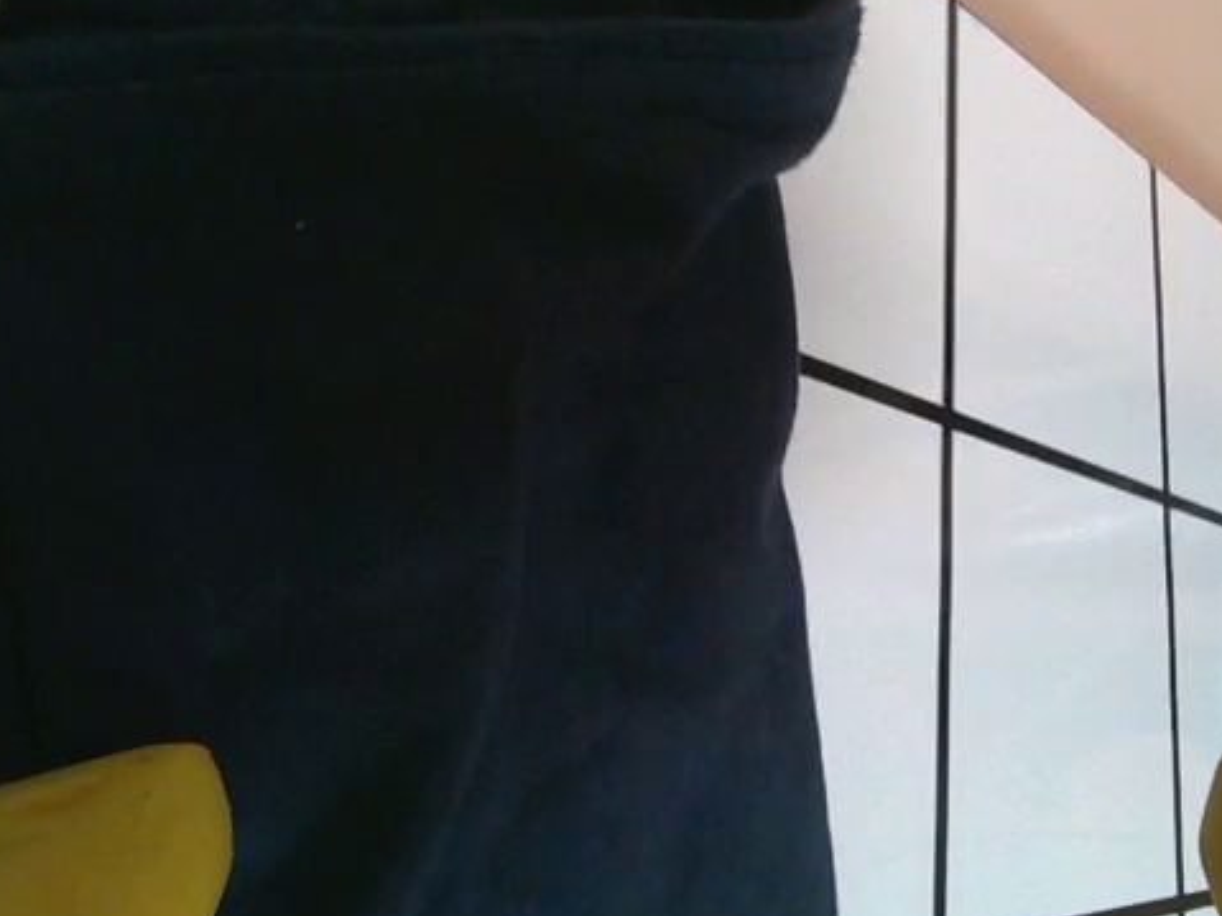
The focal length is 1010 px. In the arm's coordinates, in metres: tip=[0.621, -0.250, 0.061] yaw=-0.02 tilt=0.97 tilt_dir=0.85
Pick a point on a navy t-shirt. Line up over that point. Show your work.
Navy t-shirt: at (343, 307)
Where the gripper would land: (495, 765)
Gap right in the picture ≈ -0.025 m
Gap up in the picture ≈ 0.051 m
Picture right, in the arm's axes = (cos(yaw), sin(yaw)) = (cos(-0.02), sin(-0.02)) = (1.000, -0.020)
Picture up, in the arm's axes = (-sin(yaw), cos(yaw)) = (0.020, 1.000)
Move = gap right × picture right + gap up × picture up = -0.025 × (1.000, -0.020) + 0.051 × (0.020, 1.000) = (-0.024, 0.051) m
New position = tip + move = (0.621, -0.250) + (-0.024, 0.051) = (0.597, -0.199) m
Length of the move = √((-0.024)² + 0.051²) = 0.056 m
Already lined up (within 0.02 m)? 0.056 ≥ 0.02, so no
